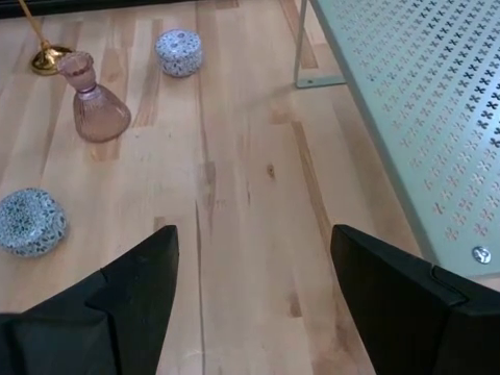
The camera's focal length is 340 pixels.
how far in front of the tool tip is the small patterned jar located at (177, 43), along the approach Answer: 384 mm
how much to nudge the hand left or right for the small patterned jar located at (177, 43) Answer: left: 82 mm
on the wrist cam picture how far up or down is the small patterned jar located at (177, 43) from where the fingers aim Answer: up: 77 mm
